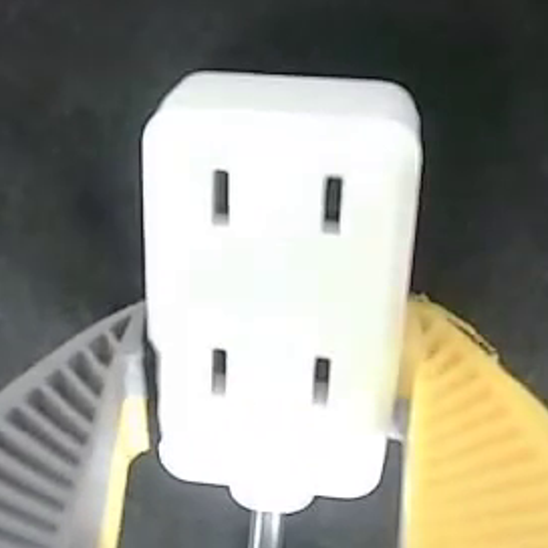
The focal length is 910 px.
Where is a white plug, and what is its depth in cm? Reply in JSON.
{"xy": [279, 180], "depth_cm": 10.1}
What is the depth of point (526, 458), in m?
0.095
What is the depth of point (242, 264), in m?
0.106
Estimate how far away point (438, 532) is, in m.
0.087
